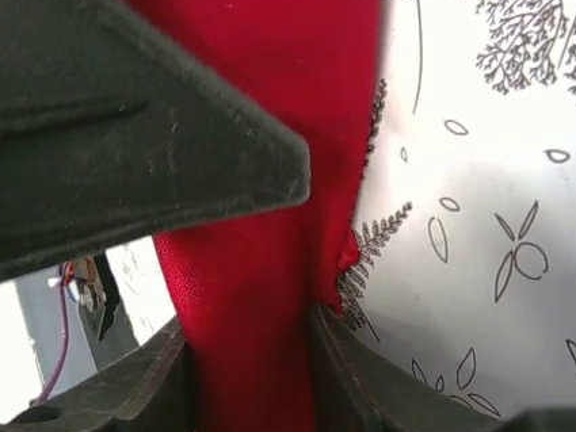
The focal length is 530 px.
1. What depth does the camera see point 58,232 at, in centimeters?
8.9 centimeters
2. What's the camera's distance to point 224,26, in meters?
0.117 meters
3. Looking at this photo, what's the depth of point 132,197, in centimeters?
9.2 centimeters
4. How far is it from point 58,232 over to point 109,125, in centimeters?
2.0 centimeters
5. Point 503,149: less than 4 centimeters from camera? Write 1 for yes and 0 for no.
0
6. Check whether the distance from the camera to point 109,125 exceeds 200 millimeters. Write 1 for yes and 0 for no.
0
